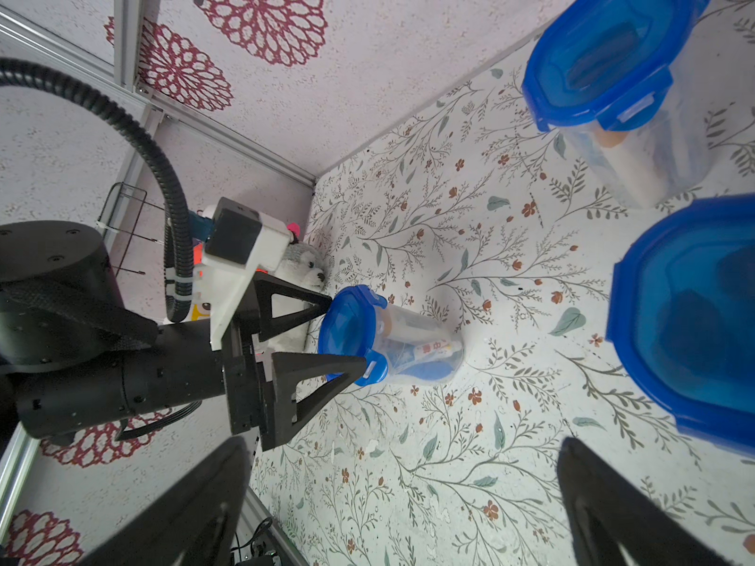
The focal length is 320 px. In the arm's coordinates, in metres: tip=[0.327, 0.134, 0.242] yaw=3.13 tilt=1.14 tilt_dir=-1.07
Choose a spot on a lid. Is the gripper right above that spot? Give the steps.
Lid: pixel (733, 331)
Where the gripper would land: (632, 449)
Offset right in the image ≈ 0.079 m
Offset up in the image ≈ 0.041 m
Image right, in the arm's axes = (cos(yaw), sin(yaw)) = (cos(3.13), sin(3.13)) = (-1.000, 0.012)
Image up, in the arm's axes = (-sin(yaw), cos(yaw)) = (-0.012, -1.000)
Move = offset right × image right + offset up × image up = 0.079 × (-1.000, 0.012) + 0.041 × (-0.012, -1.000) = (-0.079, -0.040) m
Target = tip + move = (0.327, 0.134) + (-0.079, -0.040) = (0.248, 0.094) m
Length of the move = √((-0.079)² + (-0.040)²) = 0.089 m
Lined up (within 0.02 m)? 0.089 ≥ 0.02, so no
